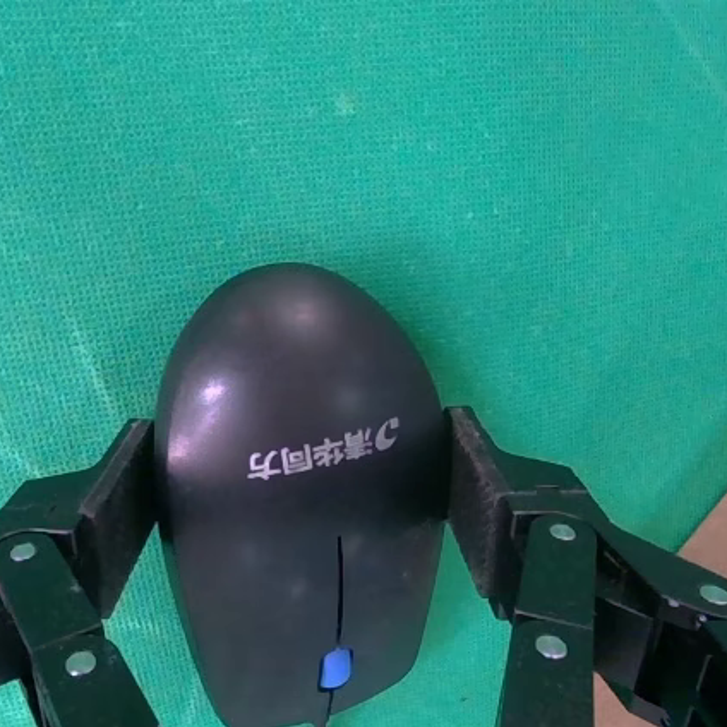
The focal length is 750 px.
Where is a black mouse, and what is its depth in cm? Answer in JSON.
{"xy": [294, 513], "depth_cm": 13.4}
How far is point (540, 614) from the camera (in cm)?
9.5
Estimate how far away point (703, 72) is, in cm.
17.0
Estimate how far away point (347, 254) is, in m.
0.156
